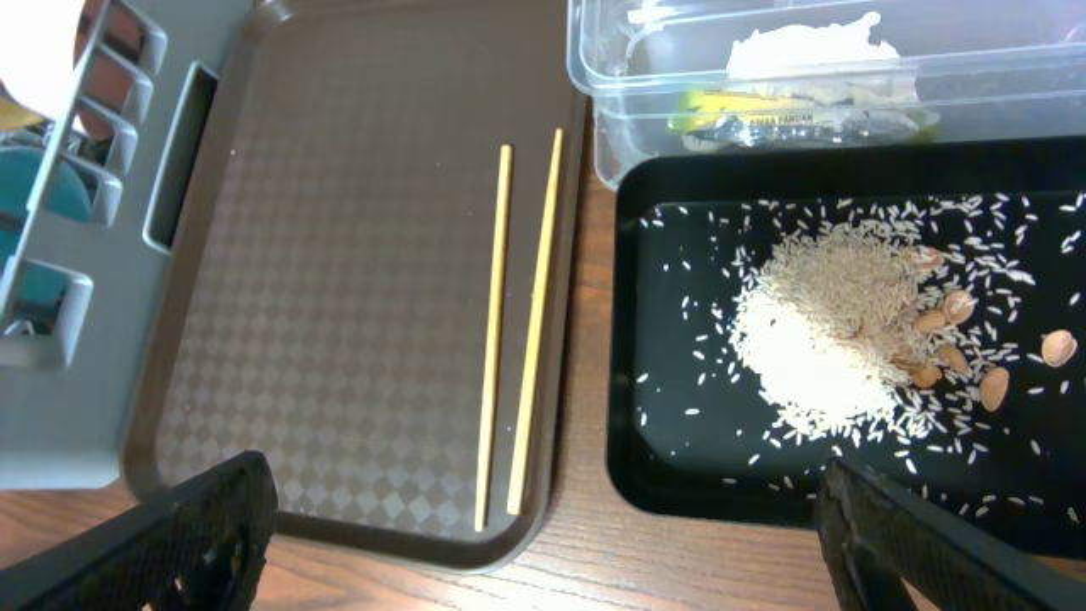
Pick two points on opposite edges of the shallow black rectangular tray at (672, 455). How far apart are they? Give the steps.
Actual size ≈ 20.9 cm
Opposite edges: (613, 347), (1037, 347)
Apparent size = 1037 - 613 = 424 px
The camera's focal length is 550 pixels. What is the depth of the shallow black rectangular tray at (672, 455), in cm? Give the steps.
Depth = focal length * actual size / apparent size = 550 * 20.9 / 424 = 27.1 cm
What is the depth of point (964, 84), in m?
0.228
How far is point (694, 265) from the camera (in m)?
0.321
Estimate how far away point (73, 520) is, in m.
0.385
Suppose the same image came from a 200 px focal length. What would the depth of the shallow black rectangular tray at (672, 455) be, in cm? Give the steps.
Depth = focal length * actual size / apparent size = 200 * 20.9 / 424 = 9.9 cm
